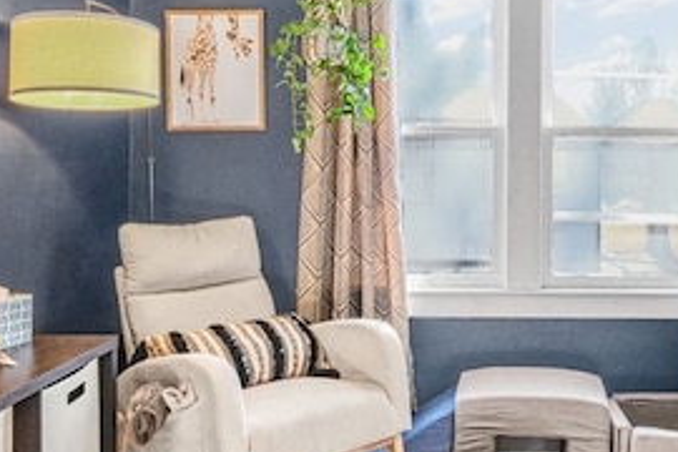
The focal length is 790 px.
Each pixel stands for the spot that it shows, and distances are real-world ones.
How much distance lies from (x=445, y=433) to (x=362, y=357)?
43 centimetres

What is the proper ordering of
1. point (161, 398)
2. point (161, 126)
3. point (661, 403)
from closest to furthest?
point (161, 398) < point (661, 403) < point (161, 126)

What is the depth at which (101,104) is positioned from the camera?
2.65 meters

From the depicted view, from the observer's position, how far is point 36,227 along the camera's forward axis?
2854 millimetres

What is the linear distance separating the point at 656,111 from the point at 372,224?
128 centimetres

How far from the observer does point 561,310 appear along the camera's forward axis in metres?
3.19

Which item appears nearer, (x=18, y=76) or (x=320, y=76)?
(x=18, y=76)

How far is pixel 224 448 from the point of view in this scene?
2310mm

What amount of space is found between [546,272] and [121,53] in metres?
1.82

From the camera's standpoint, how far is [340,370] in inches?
114

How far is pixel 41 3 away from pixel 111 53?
0.60 metres

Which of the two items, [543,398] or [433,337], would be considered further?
[433,337]

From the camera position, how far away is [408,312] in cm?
324

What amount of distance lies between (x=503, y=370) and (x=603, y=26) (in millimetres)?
1490

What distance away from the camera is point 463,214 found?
11.0 ft

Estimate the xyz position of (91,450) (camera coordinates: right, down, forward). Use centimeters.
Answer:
(-62, 59, 225)

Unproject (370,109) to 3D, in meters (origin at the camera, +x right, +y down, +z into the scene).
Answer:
(0.13, -0.44, 3.00)

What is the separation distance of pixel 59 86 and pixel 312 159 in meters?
1.07

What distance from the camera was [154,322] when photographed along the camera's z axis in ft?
9.33

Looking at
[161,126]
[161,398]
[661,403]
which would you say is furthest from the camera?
[161,126]

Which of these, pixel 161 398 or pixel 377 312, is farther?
pixel 377 312

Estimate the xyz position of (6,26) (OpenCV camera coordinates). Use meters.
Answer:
(-0.98, -0.61, 2.66)

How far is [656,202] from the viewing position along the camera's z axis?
3160mm
